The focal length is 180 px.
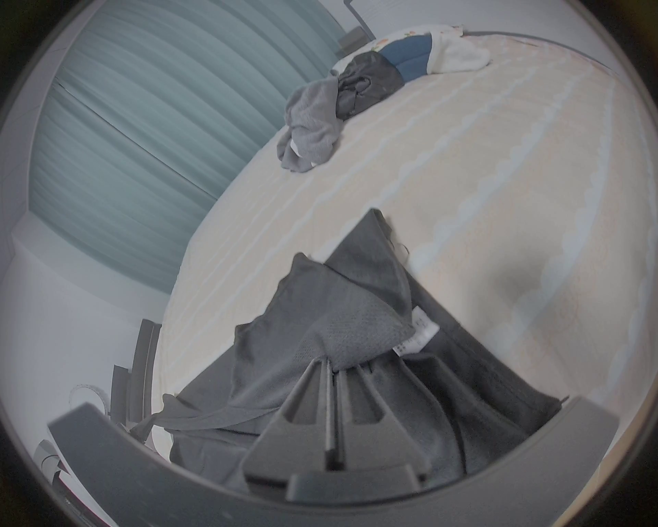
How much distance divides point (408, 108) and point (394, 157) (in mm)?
140

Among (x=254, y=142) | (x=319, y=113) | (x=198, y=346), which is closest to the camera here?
(x=319, y=113)

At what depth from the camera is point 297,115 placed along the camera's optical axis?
0.881 feet

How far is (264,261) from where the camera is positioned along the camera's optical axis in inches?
10.11

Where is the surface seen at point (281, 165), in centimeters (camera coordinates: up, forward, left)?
(20.3, 33.3, 9.8)

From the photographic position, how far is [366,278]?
0.408 feet

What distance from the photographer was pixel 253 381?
0.15 meters

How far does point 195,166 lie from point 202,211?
0.41 m

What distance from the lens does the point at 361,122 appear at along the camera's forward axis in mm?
285

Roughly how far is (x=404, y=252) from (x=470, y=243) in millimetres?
49

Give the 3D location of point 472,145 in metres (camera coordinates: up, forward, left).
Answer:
(0.118, 0.126, -0.144)

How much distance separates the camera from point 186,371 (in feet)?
1.02

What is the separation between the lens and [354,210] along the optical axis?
0.19 meters

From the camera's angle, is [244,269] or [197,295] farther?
[197,295]

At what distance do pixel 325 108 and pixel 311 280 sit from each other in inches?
13.10

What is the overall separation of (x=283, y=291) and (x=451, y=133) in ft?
0.85

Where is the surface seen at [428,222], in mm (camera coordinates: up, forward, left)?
(33, 129, -80)

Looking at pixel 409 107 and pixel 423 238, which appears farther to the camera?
pixel 409 107

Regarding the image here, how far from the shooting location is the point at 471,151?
0.12 metres

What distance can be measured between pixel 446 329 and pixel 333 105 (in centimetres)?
42.7

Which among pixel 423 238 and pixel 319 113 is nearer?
pixel 423 238

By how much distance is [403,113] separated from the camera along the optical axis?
0.721 feet

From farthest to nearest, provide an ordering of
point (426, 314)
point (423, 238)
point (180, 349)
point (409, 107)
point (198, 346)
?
point (180, 349) > point (198, 346) > point (409, 107) > point (423, 238) > point (426, 314)
